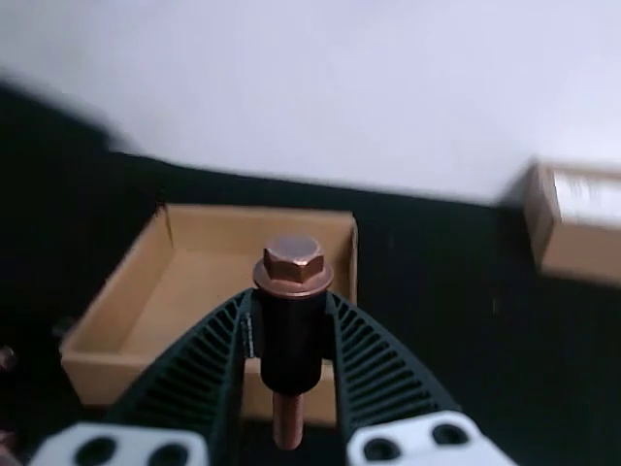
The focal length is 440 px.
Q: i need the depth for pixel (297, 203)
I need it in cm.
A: 46.7 cm
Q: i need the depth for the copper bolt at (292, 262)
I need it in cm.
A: 11.3 cm
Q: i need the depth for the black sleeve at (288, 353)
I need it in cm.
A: 12.4 cm
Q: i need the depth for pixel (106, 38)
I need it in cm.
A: 46.9 cm
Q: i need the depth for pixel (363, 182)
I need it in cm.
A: 49.2 cm
